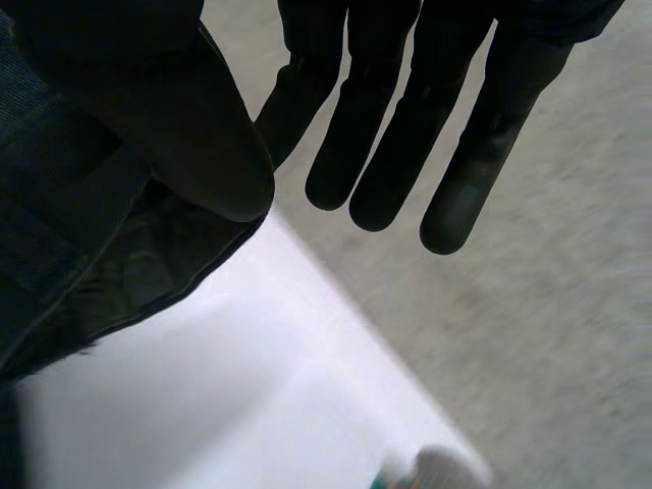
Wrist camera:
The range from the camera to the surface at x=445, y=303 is 636 millimeters.
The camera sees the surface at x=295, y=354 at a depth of 484 millimeters.
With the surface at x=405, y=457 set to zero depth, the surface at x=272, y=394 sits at -92 millimeters.
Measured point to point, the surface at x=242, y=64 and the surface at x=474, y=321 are 579 millimeters apart.
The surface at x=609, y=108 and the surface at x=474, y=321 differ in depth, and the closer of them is the surface at x=609, y=108.
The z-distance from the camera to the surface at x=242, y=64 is 701 millimeters.
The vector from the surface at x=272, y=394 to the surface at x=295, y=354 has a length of 79 millimeters.
